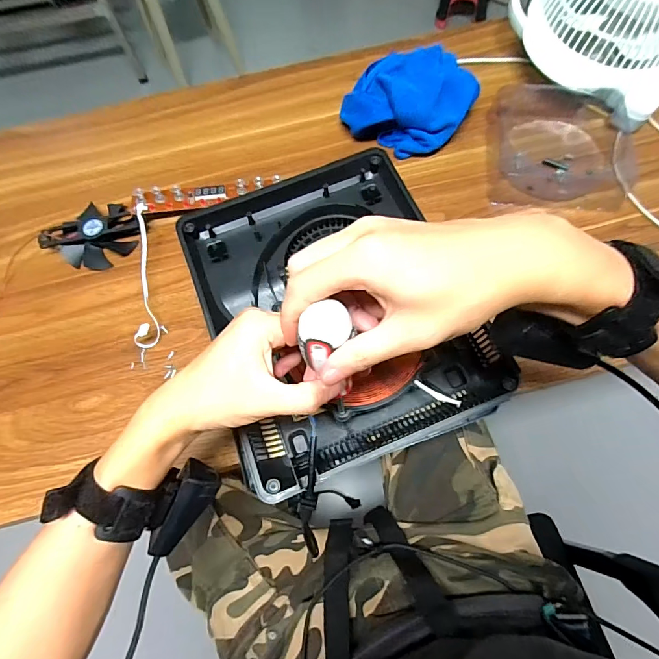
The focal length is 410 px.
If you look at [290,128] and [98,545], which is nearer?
[98,545]

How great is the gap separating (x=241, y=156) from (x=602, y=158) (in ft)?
1.68

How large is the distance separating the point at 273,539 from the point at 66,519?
0.36 metres

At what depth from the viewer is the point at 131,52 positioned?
1.75m

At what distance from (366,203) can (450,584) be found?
0.48 metres

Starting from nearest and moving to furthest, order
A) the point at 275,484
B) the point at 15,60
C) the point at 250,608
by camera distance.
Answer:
the point at 275,484, the point at 250,608, the point at 15,60

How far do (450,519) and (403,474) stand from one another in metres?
0.09

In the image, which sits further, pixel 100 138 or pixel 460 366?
pixel 100 138

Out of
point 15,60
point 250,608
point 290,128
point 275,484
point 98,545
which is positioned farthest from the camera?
point 15,60

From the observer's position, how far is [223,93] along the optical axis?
25.97 inches

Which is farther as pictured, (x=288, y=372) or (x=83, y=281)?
(x=83, y=281)

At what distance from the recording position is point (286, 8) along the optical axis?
6.508ft

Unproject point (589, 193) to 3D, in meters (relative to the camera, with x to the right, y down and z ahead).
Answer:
(0.347, -0.182, 0.543)

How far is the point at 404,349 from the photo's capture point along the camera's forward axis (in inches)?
8.73

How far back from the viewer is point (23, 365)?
0.49 m

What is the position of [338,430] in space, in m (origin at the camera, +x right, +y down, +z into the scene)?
(0.010, 0.104, 0.422)

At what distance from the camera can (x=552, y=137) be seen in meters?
0.60

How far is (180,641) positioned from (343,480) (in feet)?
2.00

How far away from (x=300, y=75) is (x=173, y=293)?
42.0 centimetres

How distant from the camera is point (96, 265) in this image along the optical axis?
0.55m

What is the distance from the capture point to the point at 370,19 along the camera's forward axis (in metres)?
2.02

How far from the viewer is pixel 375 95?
1.830 ft

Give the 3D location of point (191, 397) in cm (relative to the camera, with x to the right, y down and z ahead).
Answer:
(-9.5, 4.7, 28.5)
